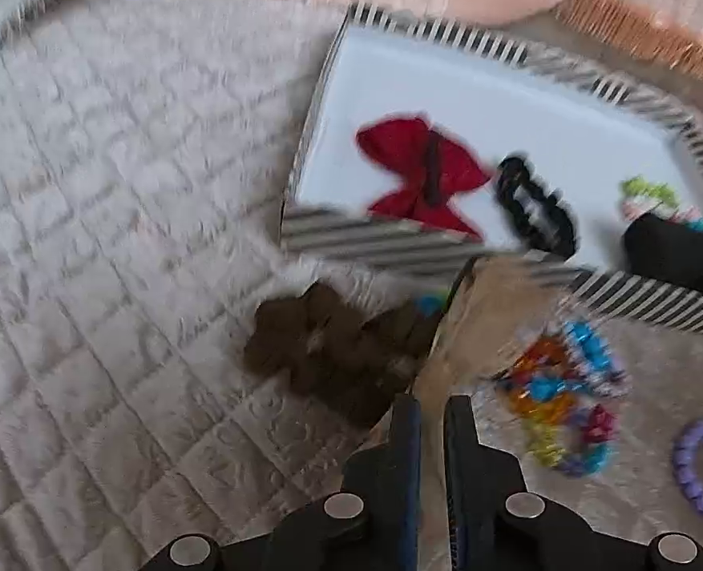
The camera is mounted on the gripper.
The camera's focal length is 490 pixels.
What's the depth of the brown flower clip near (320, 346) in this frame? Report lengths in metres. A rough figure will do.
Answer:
The camera sees the brown flower clip near (320, 346) at a depth of 0.20m.
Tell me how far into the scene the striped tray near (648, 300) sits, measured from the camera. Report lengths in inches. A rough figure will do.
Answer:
Along the camera's viewing axis, the striped tray near (648, 300) is 9in out.
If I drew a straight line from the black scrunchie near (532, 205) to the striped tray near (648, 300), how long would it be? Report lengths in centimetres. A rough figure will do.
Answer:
The black scrunchie near (532, 205) and the striped tray near (648, 300) are 9cm apart.
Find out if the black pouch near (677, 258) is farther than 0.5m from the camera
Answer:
No
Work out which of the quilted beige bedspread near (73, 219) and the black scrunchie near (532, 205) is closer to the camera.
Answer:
Of the quilted beige bedspread near (73, 219) and the black scrunchie near (532, 205), the one in front from the camera's view is the quilted beige bedspread.
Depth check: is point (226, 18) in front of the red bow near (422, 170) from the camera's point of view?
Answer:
No
